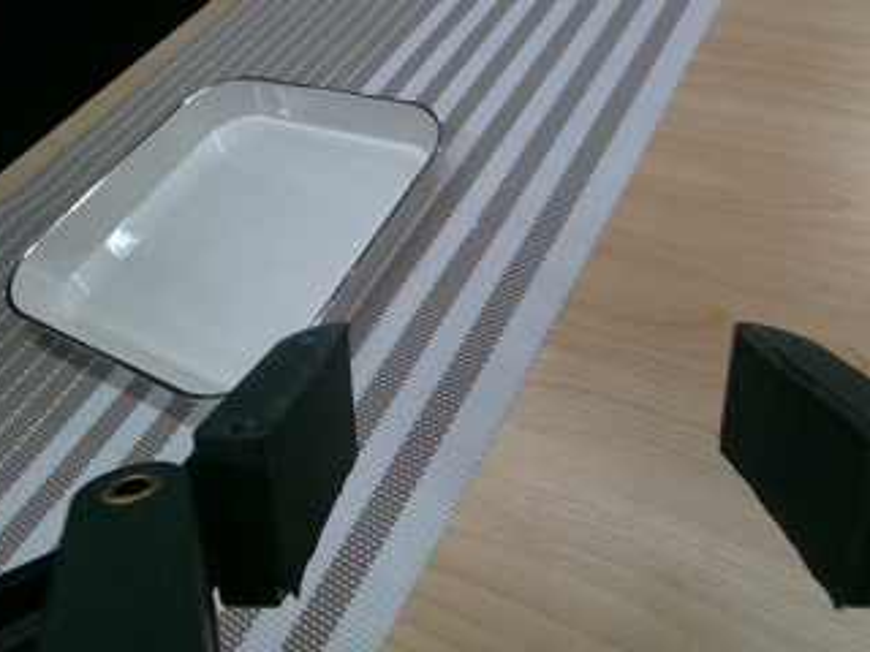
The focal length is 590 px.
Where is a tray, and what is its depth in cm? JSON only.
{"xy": [227, 215], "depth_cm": 26.1}
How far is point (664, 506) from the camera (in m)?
0.16
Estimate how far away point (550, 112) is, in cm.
25.4
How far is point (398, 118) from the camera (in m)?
0.26
